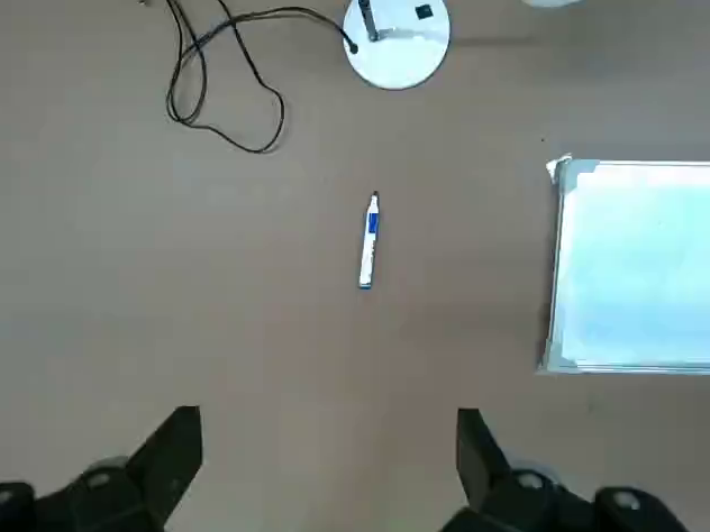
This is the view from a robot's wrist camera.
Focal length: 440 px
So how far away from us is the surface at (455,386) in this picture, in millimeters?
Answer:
631 mm
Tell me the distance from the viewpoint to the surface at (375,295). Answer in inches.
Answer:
24 in
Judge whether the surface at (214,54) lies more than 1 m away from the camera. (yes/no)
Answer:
no
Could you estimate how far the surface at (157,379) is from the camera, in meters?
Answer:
0.65 m
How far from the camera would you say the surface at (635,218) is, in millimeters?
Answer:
586 mm
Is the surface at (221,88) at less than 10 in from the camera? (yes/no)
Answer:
no
